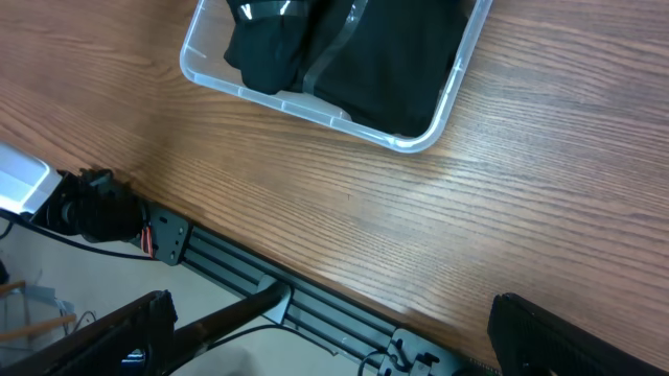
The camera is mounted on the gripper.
Could you estimate how far the point at (145, 157) is from the camera, in inches? Return JSON.
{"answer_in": 21.3}
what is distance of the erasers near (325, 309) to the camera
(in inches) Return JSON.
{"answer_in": null}
Camera distance of the metal frame rail near (313, 287), in inches? Return JSON.
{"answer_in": 16.3}
Locate any container and estimate the distance from the camera (inches). Return JSON.
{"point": [419, 141], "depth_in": 10.5}
In this image, which is closer: the point at (204, 228) or the point at (603, 272)? Return JSON.
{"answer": "point at (603, 272)"}
